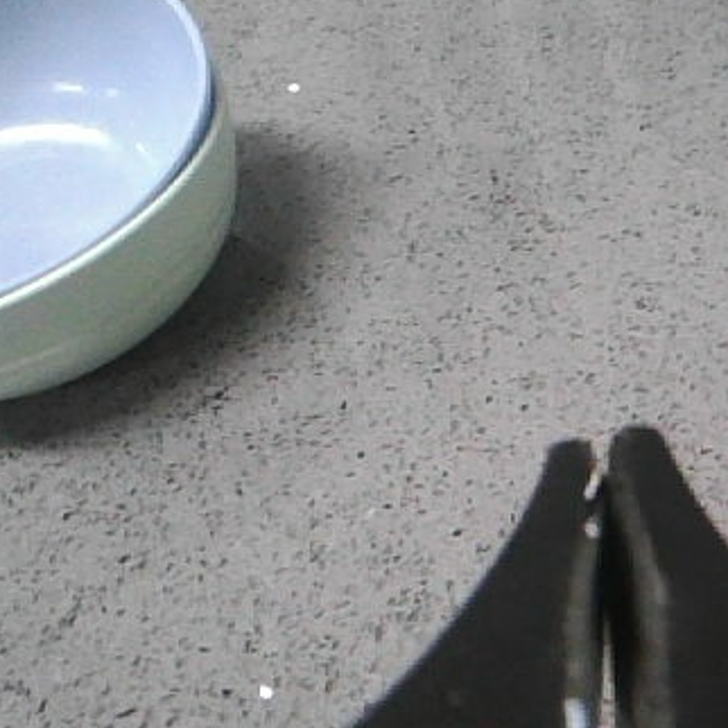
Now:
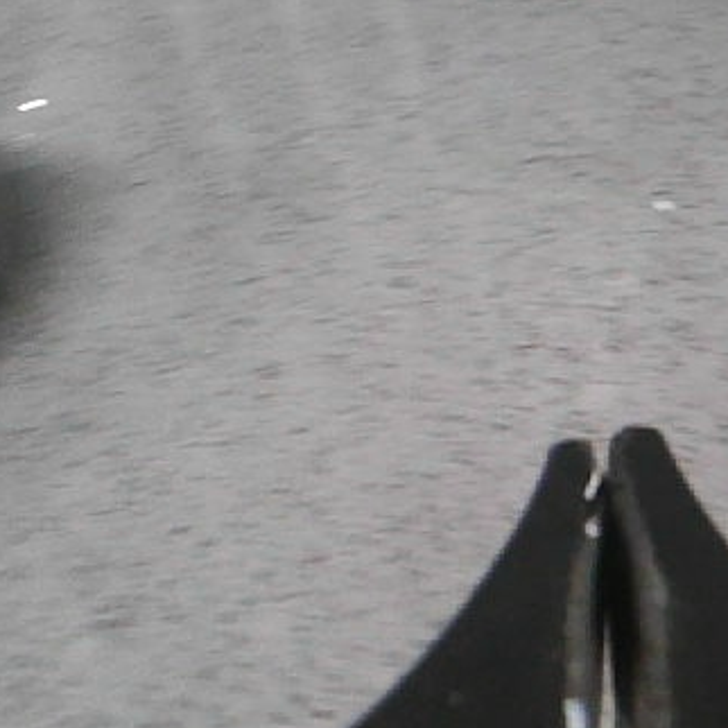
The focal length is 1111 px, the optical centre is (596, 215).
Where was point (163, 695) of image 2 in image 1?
hidden
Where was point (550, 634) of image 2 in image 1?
on the gripper
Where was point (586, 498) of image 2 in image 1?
on the gripper
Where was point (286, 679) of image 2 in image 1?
out of view
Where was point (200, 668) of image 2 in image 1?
out of view
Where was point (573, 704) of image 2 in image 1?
on the gripper
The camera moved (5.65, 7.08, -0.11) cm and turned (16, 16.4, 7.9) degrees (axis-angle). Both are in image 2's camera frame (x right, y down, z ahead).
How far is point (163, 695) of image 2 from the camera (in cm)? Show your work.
In image 1: hidden, so can't triangulate
Depth by eye ≈ 19.1 cm
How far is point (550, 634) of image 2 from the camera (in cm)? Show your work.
In image 1: it moves with the camera, so can't triangulate
Depth by eye ≈ 7.7 cm
